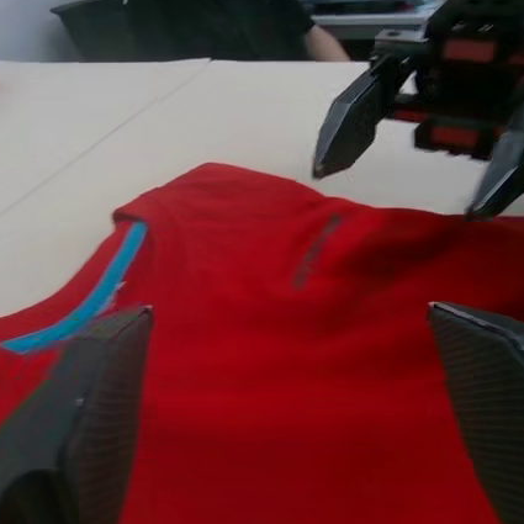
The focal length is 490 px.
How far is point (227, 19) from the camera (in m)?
0.893
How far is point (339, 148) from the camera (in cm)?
20.4
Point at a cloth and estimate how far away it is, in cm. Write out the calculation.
Location: (243, 22)
Endpoints: (130, 22), (313, 22)
Size in the image = 313 - 130 = 183 px
Physical size ~ 34.2 cm
Depth = focal length * physical size / size in the image = 490 * 34.2 / 183 = 91.6 cm
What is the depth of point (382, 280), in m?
0.235
